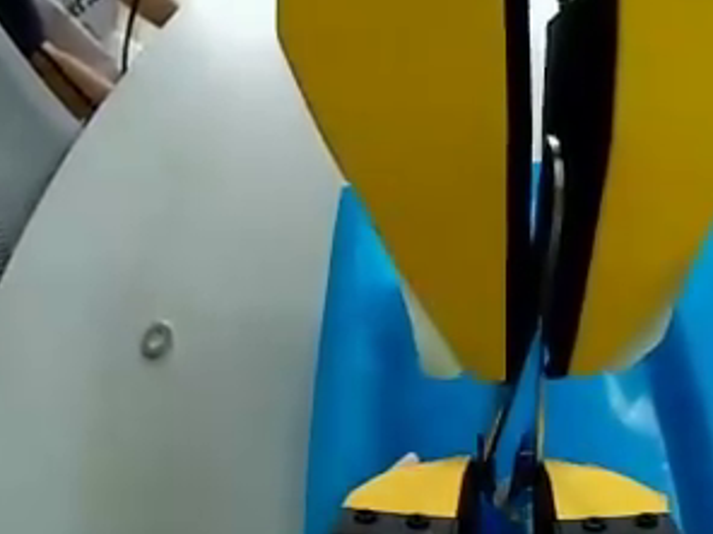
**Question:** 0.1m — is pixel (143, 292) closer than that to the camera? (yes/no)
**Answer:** No.

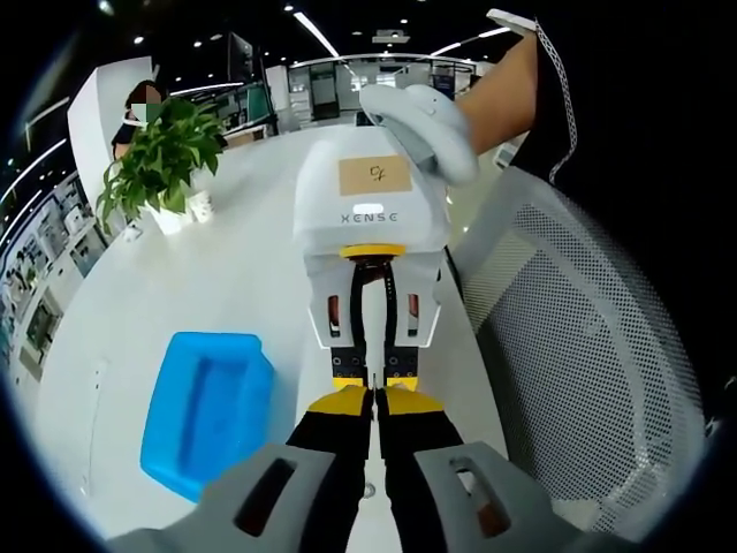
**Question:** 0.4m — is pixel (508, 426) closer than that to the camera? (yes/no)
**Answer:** Yes.

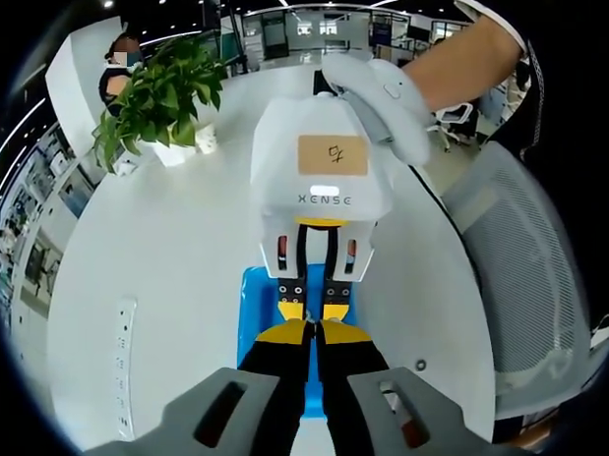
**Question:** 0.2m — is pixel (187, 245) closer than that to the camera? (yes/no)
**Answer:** No.

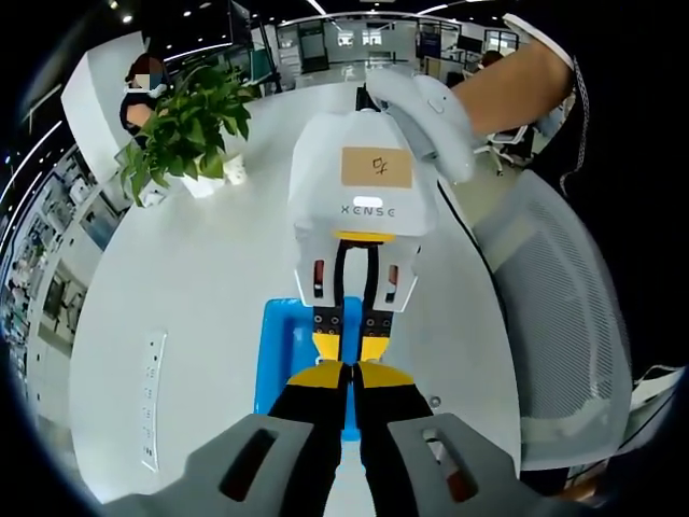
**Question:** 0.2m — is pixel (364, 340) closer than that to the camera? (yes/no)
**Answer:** Yes.

